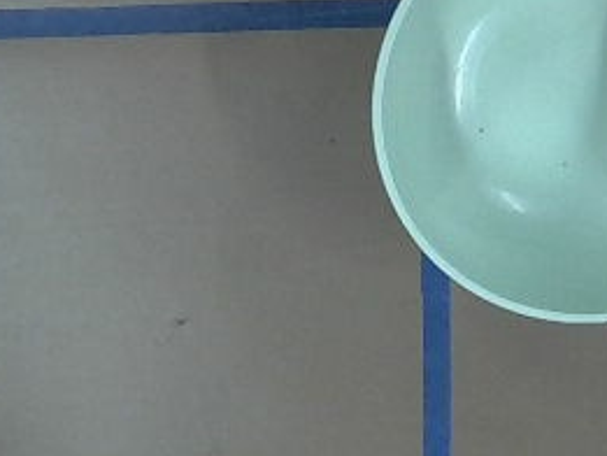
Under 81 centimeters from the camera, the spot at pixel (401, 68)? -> Yes.
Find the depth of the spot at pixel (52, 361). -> 40.0 centimeters.
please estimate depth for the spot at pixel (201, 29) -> 37.3 centimeters.
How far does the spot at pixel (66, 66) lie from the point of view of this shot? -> 37.5 centimeters.
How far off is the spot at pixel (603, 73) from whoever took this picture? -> 36.9 centimeters.
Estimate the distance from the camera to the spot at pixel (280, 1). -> 37.1 centimeters.
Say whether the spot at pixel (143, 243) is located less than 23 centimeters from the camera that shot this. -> No.
